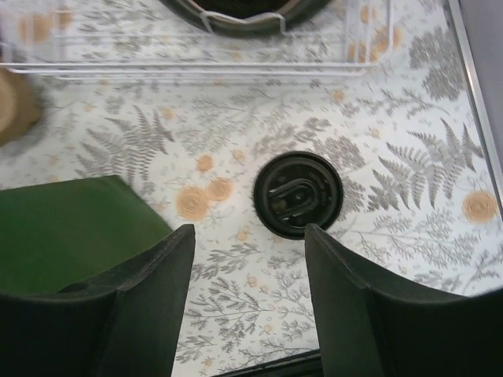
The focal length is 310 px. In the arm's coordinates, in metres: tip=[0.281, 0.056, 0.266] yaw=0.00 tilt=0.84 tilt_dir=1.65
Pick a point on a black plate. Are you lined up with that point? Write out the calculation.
Black plate: pixel (299, 11)
Where the gripper would land if it went straight down: (264, 206)
Gap right in the image ≈ 0.035 m
Gap up in the image ≈ 0.199 m
Image right, in the arm's axes = (cos(yaw), sin(yaw)) = (cos(0.00), sin(0.00)) = (1.000, 0.000)
Image up, in the arm's axes = (-sin(yaw), cos(yaw)) = (0.000, 1.000)
Move = gap right · image right + gap up · image up = 0.035 · (1.000, 0.000) + 0.199 · (0.000, 1.000) = (0.035, 0.199) m
Target = tip + move = (0.281, 0.056) + (0.035, 0.199) = (0.316, 0.255) m
Length of the move = √(0.035² + 0.199²) = 0.202 m
Lined up (within 0.02 m)? 0.202 ≥ 0.02, so no
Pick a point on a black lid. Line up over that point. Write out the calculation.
Black lid: pixel (297, 192)
Where the gripper would land if it went straight down: (264, 206)
Gap right in the image ≈ 0.031 m
Gap up in the image ≈ 0.014 m
Image right, in the arm's axes = (cos(yaw), sin(yaw)) = (cos(0.00), sin(0.00)) = (1.000, 0.000)
Image up, in the arm's axes = (-sin(yaw), cos(yaw)) = (0.000, 1.000)
Move = gap right · image right + gap up · image up = 0.031 · (1.000, 0.000) + 0.014 · (0.000, 1.000) = (0.031, 0.014) m
Target = tip + move = (0.281, 0.056) + (0.031, 0.014) = (0.312, 0.070) m
Length of the move = √(0.031² + 0.014²) = 0.034 m
Already lined up (within 0.02 m)? 0.034 ≥ 0.02, so no
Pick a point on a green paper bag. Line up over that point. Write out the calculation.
Green paper bag: pixel (81, 212)
Where the gripper would land if it went straight down: (264, 206)
Gap right in the image ≈ -0.154 m
Gap up in the image ≈ -0.002 m
Image right, in the arm's axes = (cos(yaw), sin(yaw)) = (cos(0.00), sin(0.00)) = (1.000, 0.000)
Image up, in the arm's axes = (-sin(yaw), cos(yaw)) = (0.000, 1.000)
Move = gap right · image right + gap up · image up = -0.154 · (1.000, 0.000) + (-0.002) · (0.000, 1.000) = (-0.154, -0.002) m
Target = tip + move = (0.281, 0.056) + (-0.154, -0.002) = (0.127, 0.054) m
Length of the move = √((-0.154)² + (-0.002)²) = 0.154 m
Already lined up (within 0.02 m)? 0.154 ≥ 0.02, so no
